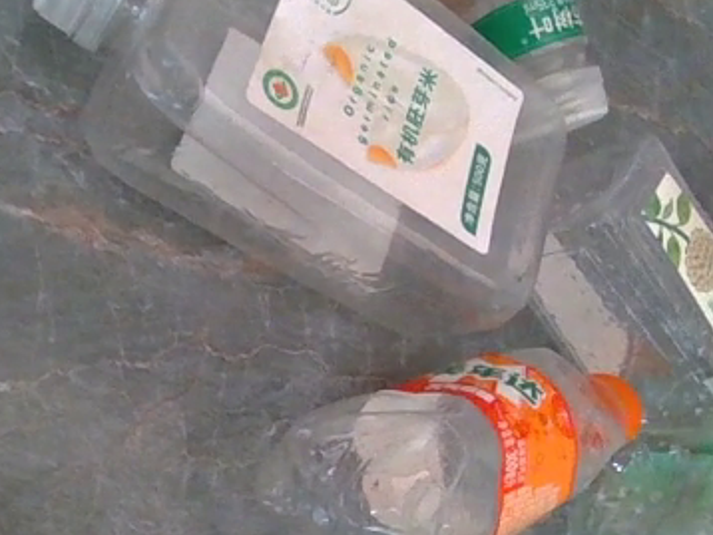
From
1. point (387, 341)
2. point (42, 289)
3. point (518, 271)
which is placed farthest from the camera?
point (387, 341)

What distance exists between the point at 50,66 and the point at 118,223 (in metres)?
0.049

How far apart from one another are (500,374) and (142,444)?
0.109 meters

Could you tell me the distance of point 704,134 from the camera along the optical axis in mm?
431

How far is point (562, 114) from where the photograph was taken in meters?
0.288

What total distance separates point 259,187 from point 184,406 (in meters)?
0.069

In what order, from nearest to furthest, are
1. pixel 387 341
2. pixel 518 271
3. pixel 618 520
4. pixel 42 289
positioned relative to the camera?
pixel 42 289 → pixel 518 271 → pixel 387 341 → pixel 618 520

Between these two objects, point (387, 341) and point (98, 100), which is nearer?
point (98, 100)

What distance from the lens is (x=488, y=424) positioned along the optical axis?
216 millimetres

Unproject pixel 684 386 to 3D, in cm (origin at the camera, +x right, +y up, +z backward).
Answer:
(11.8, -4.4, -30.0)

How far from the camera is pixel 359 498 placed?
192mm

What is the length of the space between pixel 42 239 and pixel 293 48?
0.282ft

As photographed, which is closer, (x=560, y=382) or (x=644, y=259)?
(x=560, y=382)

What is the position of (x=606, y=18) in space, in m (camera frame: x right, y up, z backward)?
(0.116, 0.117, -0.398)

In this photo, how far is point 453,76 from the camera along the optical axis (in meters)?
0.245

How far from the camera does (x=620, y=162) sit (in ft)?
0.962

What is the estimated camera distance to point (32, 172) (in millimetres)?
212

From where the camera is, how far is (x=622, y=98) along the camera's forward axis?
39.4cm

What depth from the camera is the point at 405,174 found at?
0.741ft

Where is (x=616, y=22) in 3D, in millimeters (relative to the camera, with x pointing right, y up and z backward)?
(122, 116, -403)

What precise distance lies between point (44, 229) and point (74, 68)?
0.165ft
